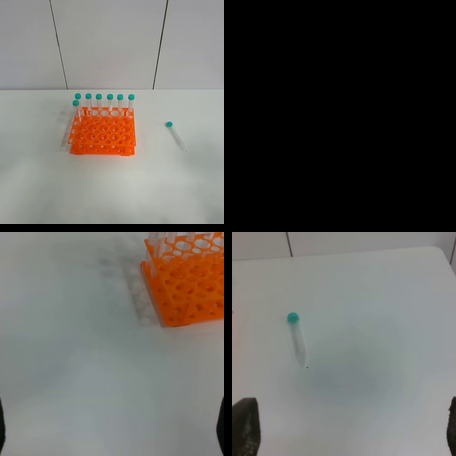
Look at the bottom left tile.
Given the point at (29,304) and the point at (160,355), the farther one from the lens is the point at (29,304).
The camera's distance to the rack at (199,283) comes out to 0.364 metres.
The point at (121,328) is farther from the camera than the point at (133,411) by 0.074 metres.
Judging by eye, the point at (15,314) is 0.372 metres from the camera.
The z-distance from the camera to the point at (191,266) is 0.379 metres.
Taking depth into account, the point at (160,355) and the rack at (199,283) are 0.132 metres apart.
Judging by eye, the point at (15,333) is 0.351 metres from the camera.
